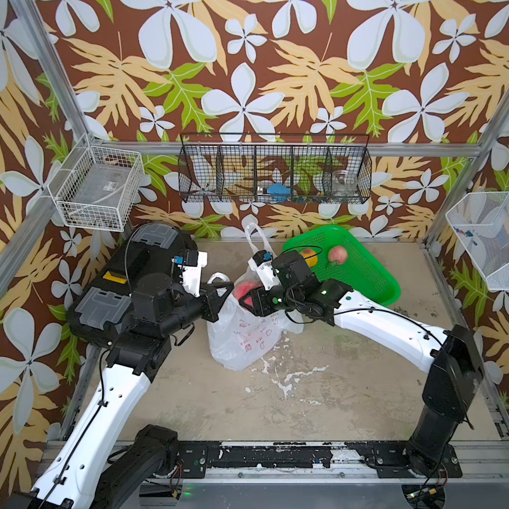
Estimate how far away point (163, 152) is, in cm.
96.3
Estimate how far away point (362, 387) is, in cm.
87.5
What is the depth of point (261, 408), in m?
0.836
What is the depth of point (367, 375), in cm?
91.4
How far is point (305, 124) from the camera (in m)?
0.909
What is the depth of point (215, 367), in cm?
91.4
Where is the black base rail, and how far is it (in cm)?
(388, 459), 75.6 cm
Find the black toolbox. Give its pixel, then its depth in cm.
(155, 247), 96.9 cm
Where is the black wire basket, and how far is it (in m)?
(237, 168), 0.987 m
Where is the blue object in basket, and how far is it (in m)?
(278, 192), 0.962 m
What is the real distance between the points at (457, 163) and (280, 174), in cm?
57.7
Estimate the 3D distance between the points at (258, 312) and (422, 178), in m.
0.770
